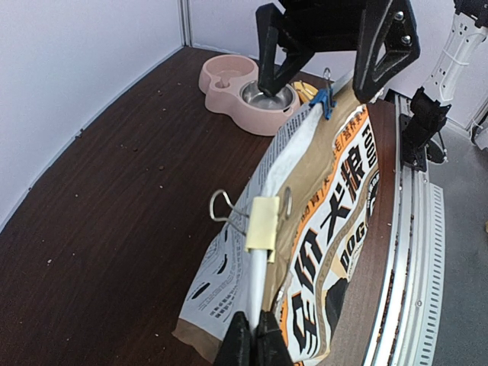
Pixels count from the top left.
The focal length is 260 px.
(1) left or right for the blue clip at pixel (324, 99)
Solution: right
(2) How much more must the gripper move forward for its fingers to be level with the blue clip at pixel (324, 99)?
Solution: 11.3 cm
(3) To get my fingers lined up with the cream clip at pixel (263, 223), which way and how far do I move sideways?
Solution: 0.4 cm right
